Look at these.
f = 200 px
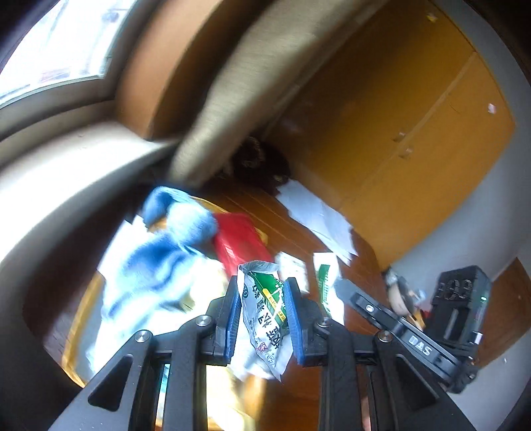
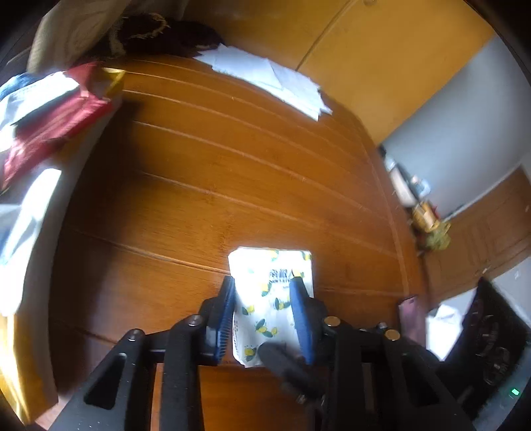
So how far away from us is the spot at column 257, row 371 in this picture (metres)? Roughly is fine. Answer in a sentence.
Its depth is about 0.12 m.

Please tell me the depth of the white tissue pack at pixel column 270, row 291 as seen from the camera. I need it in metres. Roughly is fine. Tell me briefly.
Close to 0.12 m.

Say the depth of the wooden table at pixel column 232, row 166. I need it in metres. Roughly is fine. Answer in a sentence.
The depth is 0.19 m.

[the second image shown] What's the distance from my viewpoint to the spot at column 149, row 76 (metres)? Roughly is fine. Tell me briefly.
0.20 m, roughly.

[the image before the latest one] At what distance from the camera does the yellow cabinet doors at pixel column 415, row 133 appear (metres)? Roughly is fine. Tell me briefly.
Somewhere near 0.53 m.

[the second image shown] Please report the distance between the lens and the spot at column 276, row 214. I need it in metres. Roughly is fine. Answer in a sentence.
I'd say 0.19 m.

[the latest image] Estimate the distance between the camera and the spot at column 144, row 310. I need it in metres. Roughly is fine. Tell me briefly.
0.10 m, roughly.

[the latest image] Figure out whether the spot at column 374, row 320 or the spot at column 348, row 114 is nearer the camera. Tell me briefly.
the spot at column 374, row 320

